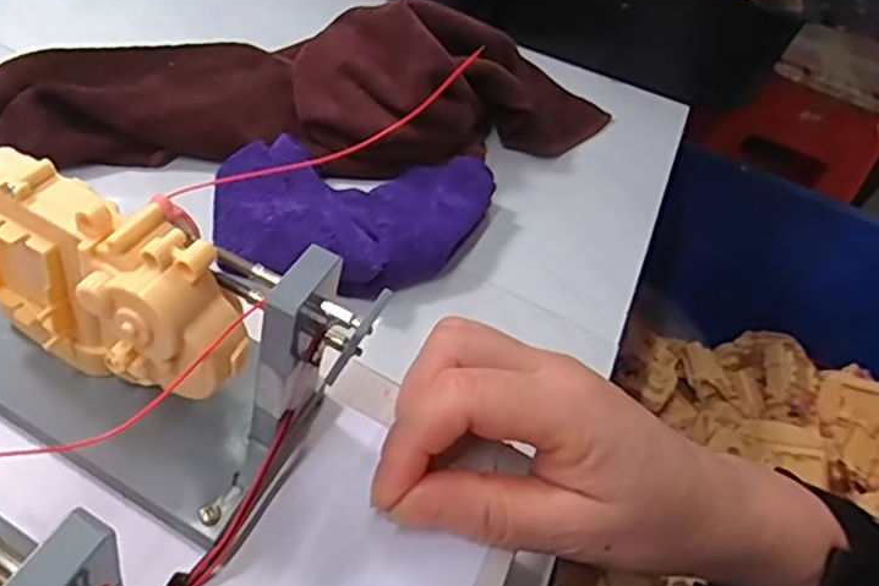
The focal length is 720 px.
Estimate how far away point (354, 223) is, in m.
0.405
